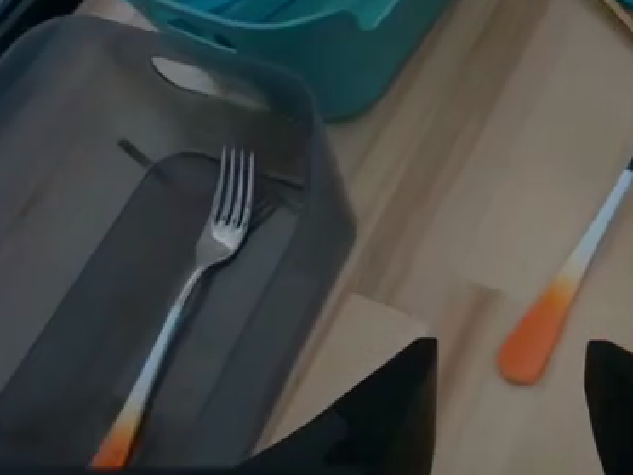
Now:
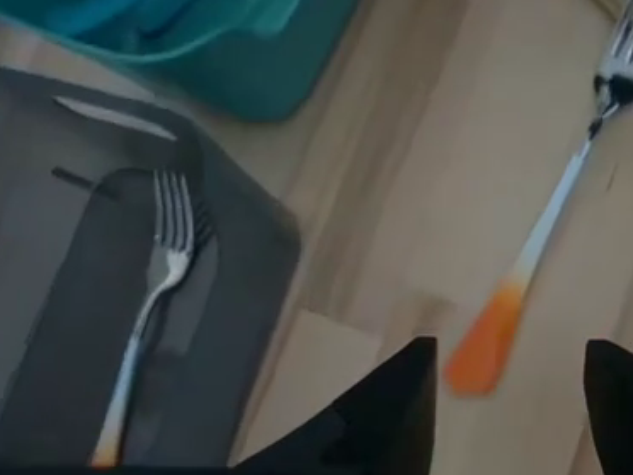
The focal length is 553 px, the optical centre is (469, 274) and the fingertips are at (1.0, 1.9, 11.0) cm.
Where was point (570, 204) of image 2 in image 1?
[620, 212]
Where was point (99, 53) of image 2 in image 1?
[207, 17]
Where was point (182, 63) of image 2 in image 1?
[292, 37]
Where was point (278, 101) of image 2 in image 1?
[354, 96]
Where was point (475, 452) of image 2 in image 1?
[521, 441]
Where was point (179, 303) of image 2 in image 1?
[223, 280]
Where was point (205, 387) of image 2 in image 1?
[245, 359]
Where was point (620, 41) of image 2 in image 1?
out of view
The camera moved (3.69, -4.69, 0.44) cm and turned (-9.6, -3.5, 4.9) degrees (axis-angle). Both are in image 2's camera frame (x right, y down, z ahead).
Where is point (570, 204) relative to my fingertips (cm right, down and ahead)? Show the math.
Same point in image 1: (620, 212)
Lens distortion: small
Corrected for the turn = (620, 212) rotated by (9.6, 3.5, -4.9) degrees = (653, 98)
Disparity in y = 98 - 204 = -106 px
Pixels from centre = 98 - 274 = -176 px
Depth = (focal length × move down - pixels from centre × move ahead) / disparity = (553 × (-4.69) - (-176) × 0.44) / (-106) = (-2593.57 - (-77.44)) / (-106) = -2516.13 / (-106) = 23.7 cm
Right of the camera = (x - centre x) × depth / focal length = (570 - 469) × 23.7 / 553 = 4.3 cm
Down from the camera = (y - centre y) × depth / focal length = (204 - 274) × 23.7 / 553 = -3.0 cm
From the fingertips = (right, down, depth) - fingertips = (4.3, -3.0, 23.7) - (1.0, 1.9, 11.0) = (3.3, -4.9, 12.7) cm
Is that point where the fingertips would close? no
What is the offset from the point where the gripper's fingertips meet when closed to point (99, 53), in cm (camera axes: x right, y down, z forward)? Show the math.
Same point in image 1: (207, 17)
Lens distortion: small
Corrected for the turn = (207, 17) rotated by (9.6, 3.5, -4.9) degrees = (199, -72)
Disparity in y = -72 - 53 = -125 px
Pixels from centre = -72 - 274 = -346 px
Depth = (focal length × move down - pixels from centre × move ahead) / disparity = (553 × (-4.69) - (-346) × 0.44) / (-125) = (-2593.57 - (-152.24)) / (-125) = -2441.33 / (-125) = 19.5 cm
Right of the camera ≈ -13.2 cm
Down from the camera ≈ -7.9 cm
From the fingertips = (right, down, depth) - fingertips = (-13.2, -7.9, 19.5) - (1.0, 1.9, 11.0) = (-14.2, -9.8, 8.5) cm
Is that point where the fingertips would close? no
